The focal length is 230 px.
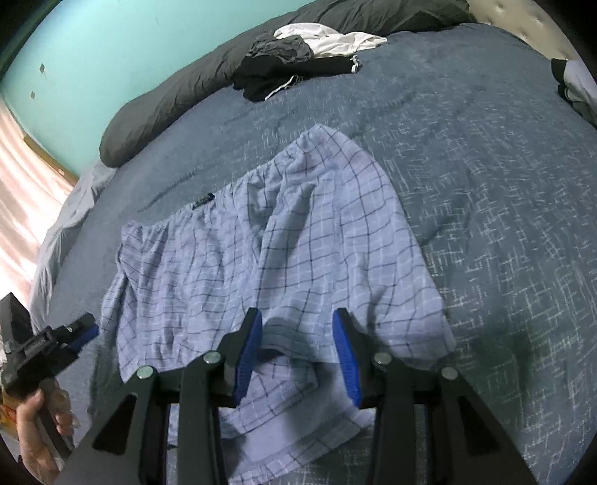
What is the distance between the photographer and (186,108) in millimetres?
687

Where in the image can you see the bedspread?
(503, 224)

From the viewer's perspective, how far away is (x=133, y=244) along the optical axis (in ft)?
0.852

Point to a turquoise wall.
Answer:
(112, 44)

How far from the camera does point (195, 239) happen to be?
0.706 feet

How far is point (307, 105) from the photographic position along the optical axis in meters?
0.301

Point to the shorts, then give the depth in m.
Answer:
(268, 261), 0.168 m

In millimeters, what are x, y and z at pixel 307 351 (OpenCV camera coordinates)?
(6, 56, 127)

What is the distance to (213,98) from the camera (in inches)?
24.70

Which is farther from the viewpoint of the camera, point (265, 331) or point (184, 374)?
point (265, 331)

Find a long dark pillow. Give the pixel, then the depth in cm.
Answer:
(168, 100), 64.6 cm

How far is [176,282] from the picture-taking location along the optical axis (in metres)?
0.201

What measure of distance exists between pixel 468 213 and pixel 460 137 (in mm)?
98

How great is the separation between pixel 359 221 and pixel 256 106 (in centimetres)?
39.7

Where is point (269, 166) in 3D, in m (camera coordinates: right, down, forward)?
(-0.026, -0.089, 0.213)

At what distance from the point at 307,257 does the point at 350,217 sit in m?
0.043

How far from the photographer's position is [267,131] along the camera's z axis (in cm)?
29.9

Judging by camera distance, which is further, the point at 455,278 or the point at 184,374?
the point at 455,278

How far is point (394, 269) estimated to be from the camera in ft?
0.428

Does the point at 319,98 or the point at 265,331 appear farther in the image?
the point at 319,98

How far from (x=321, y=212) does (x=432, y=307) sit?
106 mm
